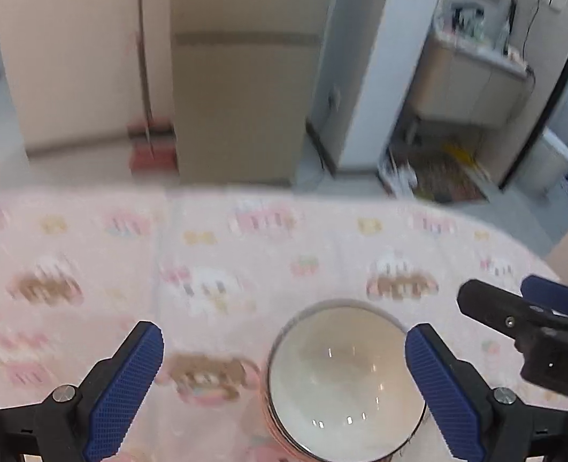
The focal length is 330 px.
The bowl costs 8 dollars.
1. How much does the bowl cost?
8 dollars
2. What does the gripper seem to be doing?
reaching for the item below it
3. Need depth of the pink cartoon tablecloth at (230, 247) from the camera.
36.5 cm
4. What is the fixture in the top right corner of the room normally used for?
washing things
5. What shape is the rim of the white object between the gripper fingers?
round
